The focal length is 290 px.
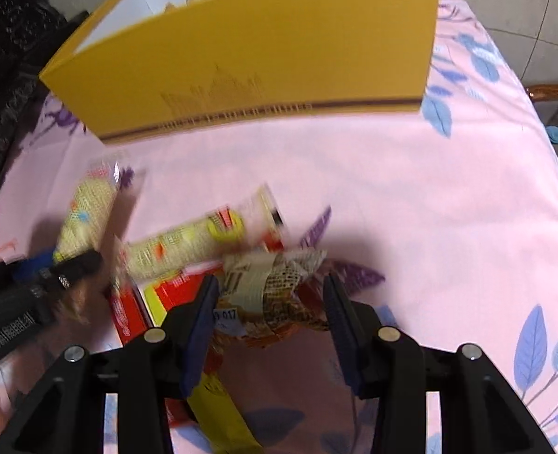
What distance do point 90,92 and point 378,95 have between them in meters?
0.243

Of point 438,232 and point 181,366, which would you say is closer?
point 181,366

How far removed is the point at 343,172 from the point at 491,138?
0.133 metres

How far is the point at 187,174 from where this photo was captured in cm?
23.0

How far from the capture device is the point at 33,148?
33.7 centimetres

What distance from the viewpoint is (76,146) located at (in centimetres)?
29.5

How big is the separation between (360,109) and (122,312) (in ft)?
0.785

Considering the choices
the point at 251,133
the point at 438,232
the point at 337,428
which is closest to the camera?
the point at 337,428

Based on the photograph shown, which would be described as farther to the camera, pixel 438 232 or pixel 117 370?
pixel 438 232

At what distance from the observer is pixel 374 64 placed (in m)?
0.165

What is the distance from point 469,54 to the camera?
21.8 cm

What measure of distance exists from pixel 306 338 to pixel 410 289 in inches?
2.75

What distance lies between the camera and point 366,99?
19.8 cm

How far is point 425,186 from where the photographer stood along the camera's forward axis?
18.2 centimetres

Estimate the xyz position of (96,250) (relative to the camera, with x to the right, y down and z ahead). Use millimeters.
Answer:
(-122, 18, 164)

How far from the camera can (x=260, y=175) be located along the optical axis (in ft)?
0.699

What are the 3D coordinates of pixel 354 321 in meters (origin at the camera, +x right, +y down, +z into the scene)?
(0.024, 0.029, 0.084)

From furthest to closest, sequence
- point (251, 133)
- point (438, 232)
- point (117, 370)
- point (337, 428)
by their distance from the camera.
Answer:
point (251, 133)
point (438, 232)
point (337, 428)
point (117, 370)

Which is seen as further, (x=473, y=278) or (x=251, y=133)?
(x=251, y=133)

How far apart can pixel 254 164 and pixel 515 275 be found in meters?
0.210

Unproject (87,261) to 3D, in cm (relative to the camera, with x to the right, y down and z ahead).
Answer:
(-12.3, 2.4, 15.3)

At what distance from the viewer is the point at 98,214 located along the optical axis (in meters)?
0.174

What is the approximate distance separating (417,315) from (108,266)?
0.777ft
